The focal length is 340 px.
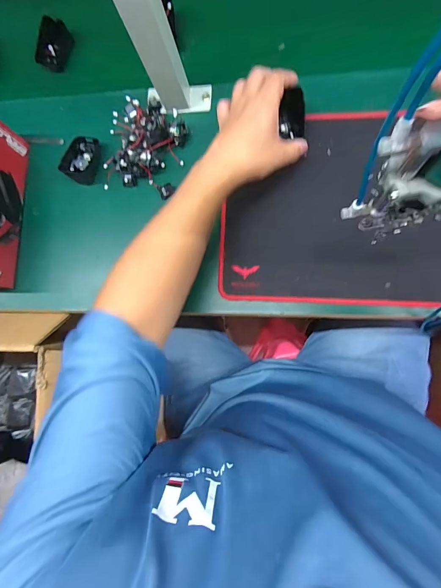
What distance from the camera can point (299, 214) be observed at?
21.69 inches

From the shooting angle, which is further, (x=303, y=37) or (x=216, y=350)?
(x=216, y=350)

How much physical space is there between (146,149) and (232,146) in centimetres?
17.4

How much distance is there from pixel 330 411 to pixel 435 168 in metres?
0.27

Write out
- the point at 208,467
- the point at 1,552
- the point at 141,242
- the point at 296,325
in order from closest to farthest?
the point at 1,552, the point at 208,467, the point at 141,242, the point at 296,325

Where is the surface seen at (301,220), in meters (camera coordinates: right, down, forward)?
(0.133, -0.120, 0.554)

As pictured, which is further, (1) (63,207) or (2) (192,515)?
(1) (63,207)

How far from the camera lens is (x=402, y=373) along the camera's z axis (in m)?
0.53

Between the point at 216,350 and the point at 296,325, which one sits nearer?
the point at 216,350

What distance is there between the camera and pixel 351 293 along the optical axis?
548 millimetres

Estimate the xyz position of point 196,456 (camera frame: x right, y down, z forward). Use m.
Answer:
(-0.022, 0.146, 0.305)

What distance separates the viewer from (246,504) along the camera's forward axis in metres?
0.24

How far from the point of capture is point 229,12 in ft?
1.61

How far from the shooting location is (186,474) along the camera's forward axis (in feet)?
0.92

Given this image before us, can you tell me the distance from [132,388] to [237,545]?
150mm

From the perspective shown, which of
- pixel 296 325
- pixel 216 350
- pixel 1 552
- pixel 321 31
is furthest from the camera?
pixel 296 325

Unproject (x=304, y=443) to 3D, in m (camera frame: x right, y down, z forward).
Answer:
(0.078, 0.139, 0.317)

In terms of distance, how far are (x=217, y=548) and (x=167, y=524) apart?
0.121 feet

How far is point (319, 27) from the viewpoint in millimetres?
491

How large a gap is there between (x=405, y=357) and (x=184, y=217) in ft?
1.36

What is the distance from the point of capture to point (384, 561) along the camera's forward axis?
19.4 cm

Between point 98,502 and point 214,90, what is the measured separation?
0.55m

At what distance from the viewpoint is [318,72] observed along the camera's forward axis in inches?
20.20
